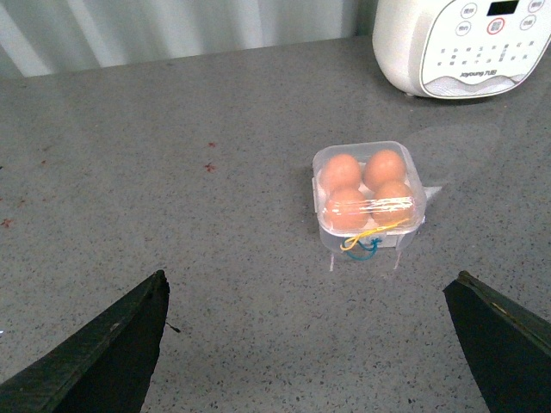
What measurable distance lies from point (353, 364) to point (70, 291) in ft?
0.92

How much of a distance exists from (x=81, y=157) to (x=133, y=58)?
291 mm

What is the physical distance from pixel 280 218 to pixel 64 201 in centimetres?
27.5

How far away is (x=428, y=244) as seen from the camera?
34.2 cm

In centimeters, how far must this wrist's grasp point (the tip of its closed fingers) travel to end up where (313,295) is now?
22.2

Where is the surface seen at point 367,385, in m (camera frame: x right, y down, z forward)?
(0.071, 0.133, 0.262)

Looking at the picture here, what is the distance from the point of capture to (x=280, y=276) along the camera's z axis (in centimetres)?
33.1

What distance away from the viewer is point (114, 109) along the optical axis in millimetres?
564

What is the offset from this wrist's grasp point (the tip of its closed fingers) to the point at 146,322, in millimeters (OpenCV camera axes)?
(-41, 6, -17)

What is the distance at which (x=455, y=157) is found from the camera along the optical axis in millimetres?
421

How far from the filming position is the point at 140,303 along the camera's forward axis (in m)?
0.08

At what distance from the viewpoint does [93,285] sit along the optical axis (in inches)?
13.49

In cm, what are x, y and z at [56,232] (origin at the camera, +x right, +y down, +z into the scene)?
(-25.3, 2.4, 39.5)

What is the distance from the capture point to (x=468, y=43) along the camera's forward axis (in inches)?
16.16

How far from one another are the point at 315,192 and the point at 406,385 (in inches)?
7.04

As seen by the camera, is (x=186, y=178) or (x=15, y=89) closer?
(x=186, y=178)

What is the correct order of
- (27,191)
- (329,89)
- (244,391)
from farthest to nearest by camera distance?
(329,89)
(27,191)
(244,391)

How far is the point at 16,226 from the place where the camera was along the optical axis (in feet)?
1.33

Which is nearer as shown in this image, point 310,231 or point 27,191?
point 310,231

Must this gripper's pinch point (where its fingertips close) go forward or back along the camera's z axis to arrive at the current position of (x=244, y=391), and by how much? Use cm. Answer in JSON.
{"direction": "forward", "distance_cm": 16.5}

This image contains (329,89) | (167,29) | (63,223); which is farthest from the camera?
(167,29)

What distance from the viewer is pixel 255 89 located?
1.855 feet

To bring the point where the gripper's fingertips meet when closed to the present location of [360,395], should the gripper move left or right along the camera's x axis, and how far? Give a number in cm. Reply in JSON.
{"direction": "right", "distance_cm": 5.6}

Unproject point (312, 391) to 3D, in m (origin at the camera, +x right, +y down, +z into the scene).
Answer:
(0.029, 0.138, 0.263)

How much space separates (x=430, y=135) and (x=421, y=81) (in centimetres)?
7.3

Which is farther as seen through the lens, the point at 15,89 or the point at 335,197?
the point at 15,89

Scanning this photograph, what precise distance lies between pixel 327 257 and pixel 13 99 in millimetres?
649
